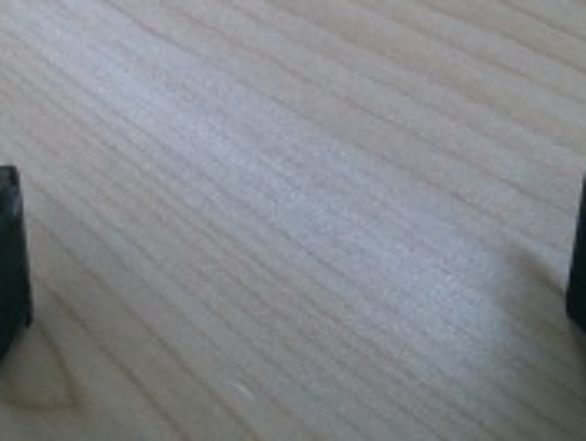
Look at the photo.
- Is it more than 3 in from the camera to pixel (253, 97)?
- yes
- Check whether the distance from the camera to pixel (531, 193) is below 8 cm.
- no
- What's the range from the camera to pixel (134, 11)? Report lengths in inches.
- 4.9 in
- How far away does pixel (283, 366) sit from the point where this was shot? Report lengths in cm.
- 10.2 cm
